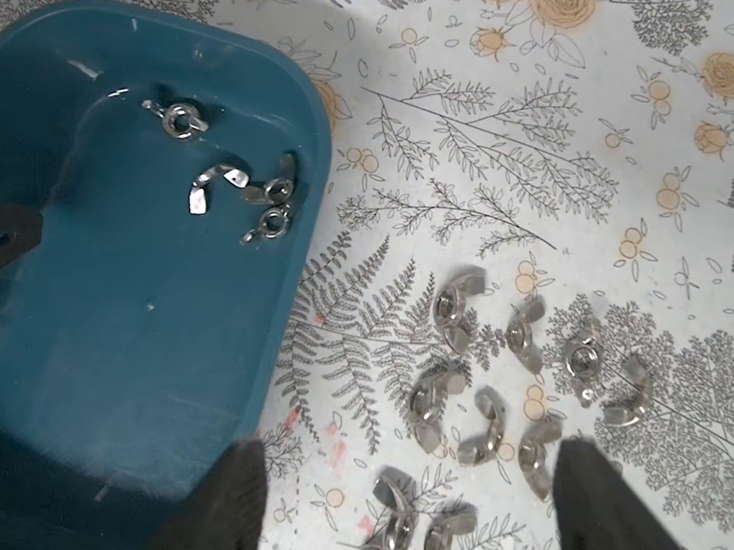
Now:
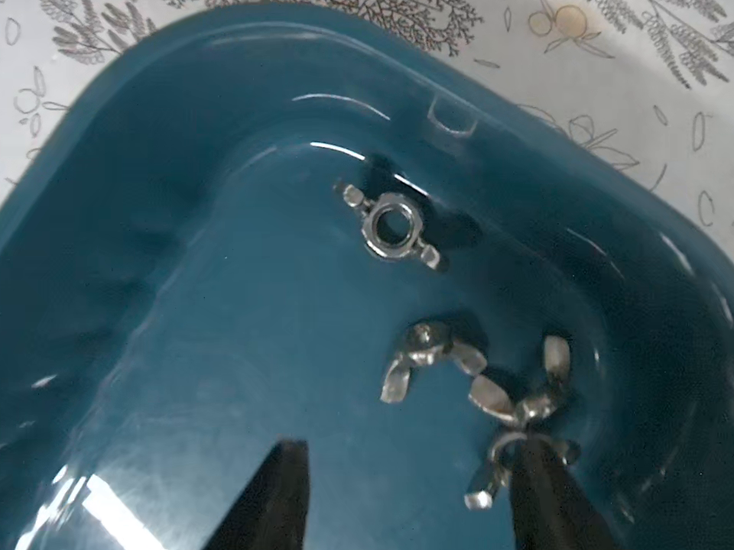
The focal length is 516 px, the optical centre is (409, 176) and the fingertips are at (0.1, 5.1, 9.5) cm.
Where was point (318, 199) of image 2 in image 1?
[136, 118]
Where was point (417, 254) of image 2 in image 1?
[196, 129]
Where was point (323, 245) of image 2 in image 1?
[144, 141]
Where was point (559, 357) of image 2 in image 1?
[285, 163]
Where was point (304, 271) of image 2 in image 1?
[135, 158]
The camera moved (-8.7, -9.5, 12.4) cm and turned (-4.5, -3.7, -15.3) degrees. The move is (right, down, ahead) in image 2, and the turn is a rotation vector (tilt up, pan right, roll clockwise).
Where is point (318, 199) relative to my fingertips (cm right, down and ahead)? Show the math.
Same point in image 1: (136, 118)
Lens distortion: small
With the camera's turn undone = (136, 118) rotated by (4.5, 3.7, 15.3) degrees = (202, 14)
Parallax in y = 14 − 199 = -185 px
Pixels from centre = 14 − 176 = -162 px
Depth = (focal length × move down − pixels from centre × move ahead) ÷ parallax = (516 × (-9.5) − (-162) × 12.4) ÷ (-185) = (-4902 − (-2008.8)) ÷ (-185) = -2893.2 ÷ (-185) = 15.6 cm
Right of the camera = (x − centre x) × depth ÷ focal length = (318 − 409) × 15.6 ÷ 516 = -2.8 cm
Down from the camera = (y − centre y) × depth ÷ focal length = (199 − 176) × 15.6 ÷ 516 = 0.7 cm
Offset = (right, down, depth) − fingertips = (-2.8, 0.7, 15.6) − (0.1, 5.1, 9.5) = (-2.9, -4.4, 6.1) cm
Between the fingers? no
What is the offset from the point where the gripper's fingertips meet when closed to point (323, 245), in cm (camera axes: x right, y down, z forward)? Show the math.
Same point in image 1: (144, 141)
Lens distortion: small
With the camera's turn undone = (144, 141) rotated by (4.5, 3.7, 15.3) degrees = (205, 39)
Parallax in y = 39 − 245 = -206 px
Pixels from centre = 39 − 176 = -137 px
Depth = (focal length × move down − pixels from centre × move ahead) ÷ parallax = (516 × (-9.5) − (-137) × 12.4) ÷ (-206) = (-4902 − (-1698.8)) ÷ (-206) = -3203.2 ÷ (-206) = 15.5 cm
Right of the camera ≈ -2.6 cm
Down from the camera ≈ 1.9 cm
Offset = (right, down, depth) − fingertips = (-2.6, 1.9, 15.5) − (0.1, 5.1, 9.5) = (-2.7, -3.2, 6.0) cm
Between the fingers? no
